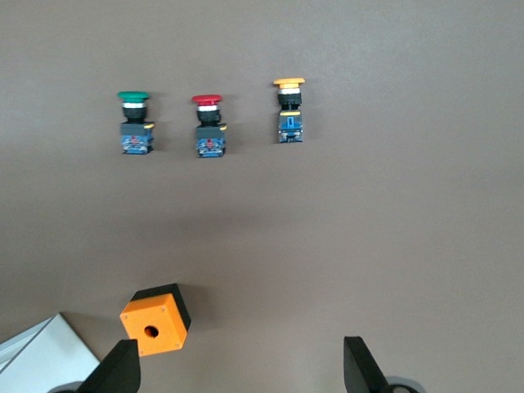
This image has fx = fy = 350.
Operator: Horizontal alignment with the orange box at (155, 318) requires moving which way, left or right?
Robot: left
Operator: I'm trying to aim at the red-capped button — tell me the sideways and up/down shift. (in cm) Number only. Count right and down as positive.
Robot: [-6.2, -17.4]
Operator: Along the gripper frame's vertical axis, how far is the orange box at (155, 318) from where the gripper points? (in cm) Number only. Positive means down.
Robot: 12.6
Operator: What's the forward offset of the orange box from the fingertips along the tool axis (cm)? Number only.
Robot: 32.7
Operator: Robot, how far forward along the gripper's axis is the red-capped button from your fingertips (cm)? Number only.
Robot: 29.1
